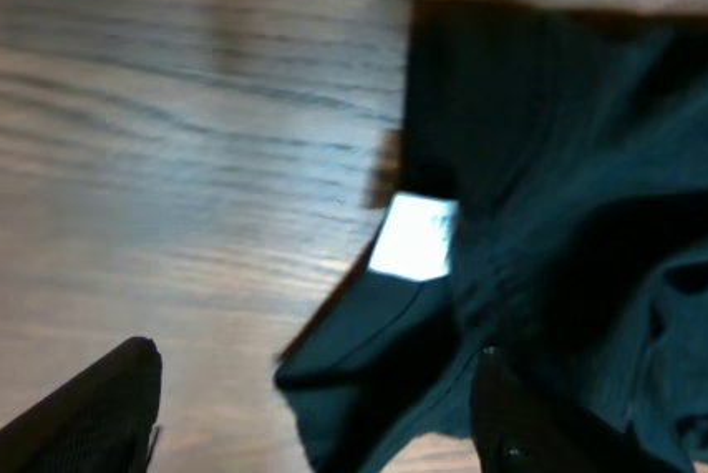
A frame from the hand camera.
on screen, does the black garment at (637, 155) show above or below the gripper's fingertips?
Above
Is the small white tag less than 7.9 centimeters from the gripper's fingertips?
Yes
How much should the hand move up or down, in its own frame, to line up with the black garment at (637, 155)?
Up: 2.1 centimeters
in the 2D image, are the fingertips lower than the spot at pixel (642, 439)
No
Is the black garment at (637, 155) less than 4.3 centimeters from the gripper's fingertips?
No
